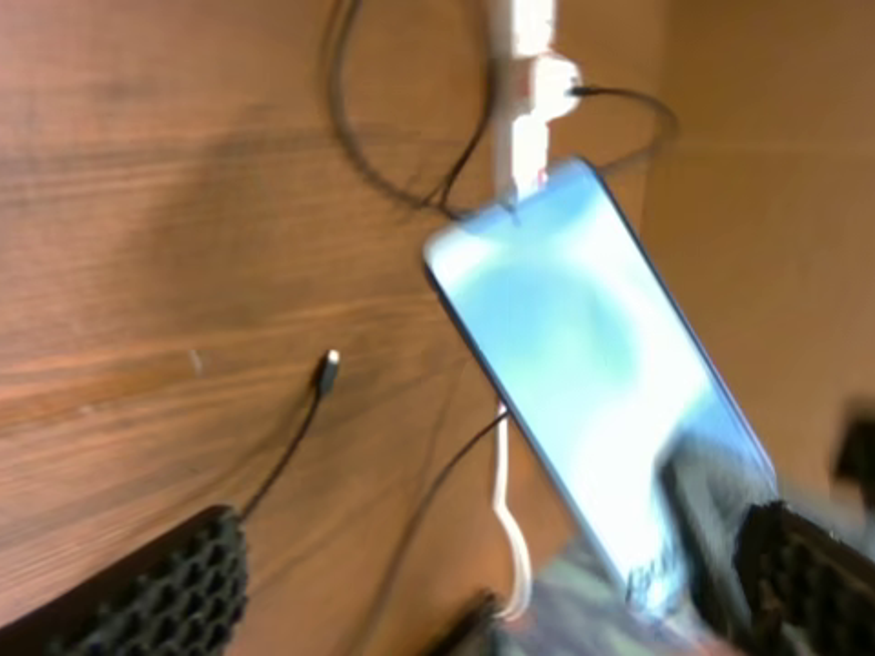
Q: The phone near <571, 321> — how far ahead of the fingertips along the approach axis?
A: ~123 millimeters
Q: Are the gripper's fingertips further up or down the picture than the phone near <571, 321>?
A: down
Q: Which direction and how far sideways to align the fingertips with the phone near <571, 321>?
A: 33 millimeters to the right
